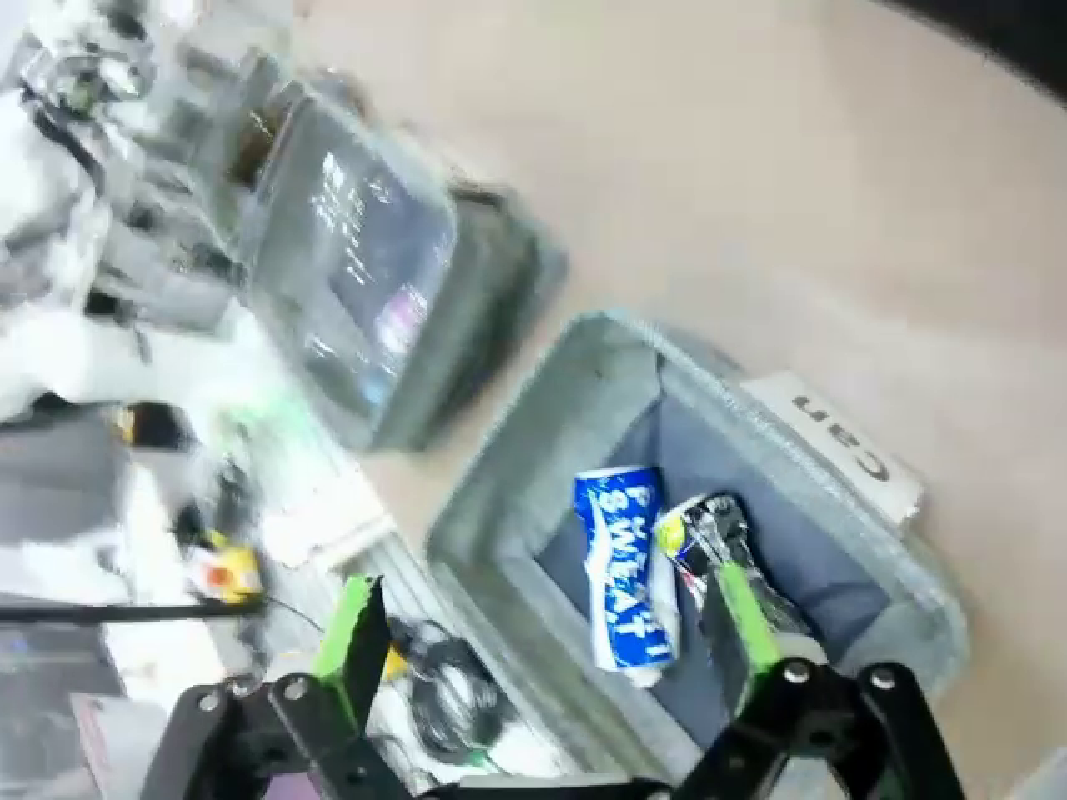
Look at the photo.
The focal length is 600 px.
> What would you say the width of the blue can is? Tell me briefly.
48 mm wide.
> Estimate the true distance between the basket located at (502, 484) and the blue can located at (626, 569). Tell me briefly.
Estimated: 112 mm.
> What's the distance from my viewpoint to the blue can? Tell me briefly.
The camera is 346 mm from the blue can.
